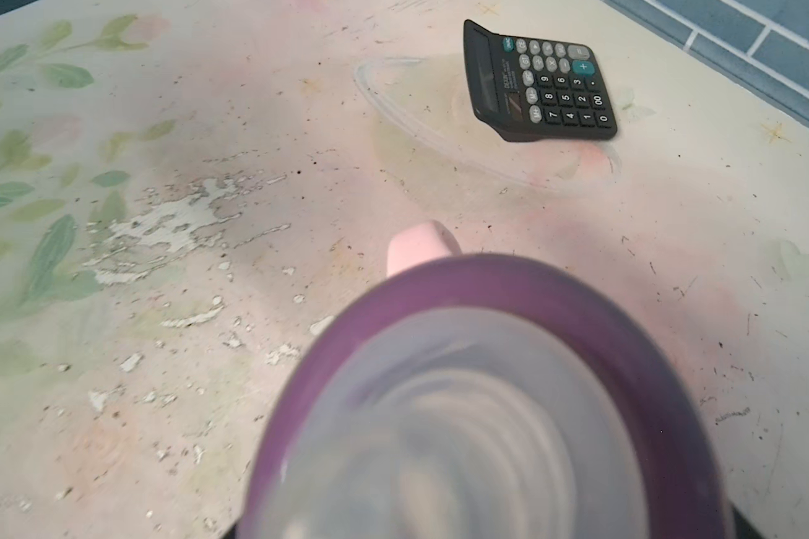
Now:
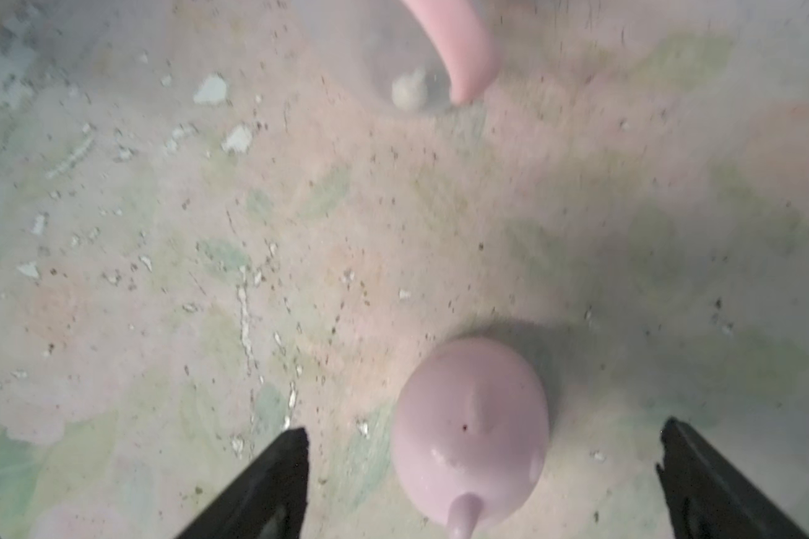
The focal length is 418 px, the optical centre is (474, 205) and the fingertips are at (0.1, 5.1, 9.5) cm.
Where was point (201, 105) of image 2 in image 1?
[312, 336]
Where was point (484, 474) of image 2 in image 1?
out of view
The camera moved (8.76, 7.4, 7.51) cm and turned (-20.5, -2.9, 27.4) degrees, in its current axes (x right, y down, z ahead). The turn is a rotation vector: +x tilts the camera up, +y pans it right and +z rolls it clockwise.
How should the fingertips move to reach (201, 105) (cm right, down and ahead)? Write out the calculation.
Match in image 1: (312, 336)
Lens distortion: small
With the camera's turn undone = (312, 336) rotated by (20.5, 2.9, -27.4) degrees = (384, 236)
Parallax in x = 384 − 201 = 183 px
Pixels from centre = 384 − 474 = -90 px
Depth = (focal length × move right − pixels from centre × move ahead) ÷ parallax = (418 × 8.76 − (-90) × 7.51) ÷ 183 = (3661.68 − (-675.9)) ÷ 183 = 4337.58 ÷ 183 = 23.7 cm
Right of the camera ≈ -15.6 cm
Down from the camera ≈ -5.3 cm
Offset = (right, down, depth) − fingertips = (-15.6, -5.3, 23.7) − (0.1, 5.1, 9.5) = (-15.7, -10.4, 14.2) cm
Is that point where the fingertips would close? no
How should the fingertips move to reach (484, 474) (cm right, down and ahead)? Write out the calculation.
Match in image 1: out of view, so can't triangulate
Depth ≈ 14.5 cm
Right of the camera ≈ 0.3 cm
Down from the camera ≈ 8.7 cm
Offset = (right, down, depth) − fingertips = (0.3, 8.7, 14.5) − (0.1, 5.1, 9.5) = (0.2, 3.6, 5.0) cm
Is that point where the fingertips would close? no
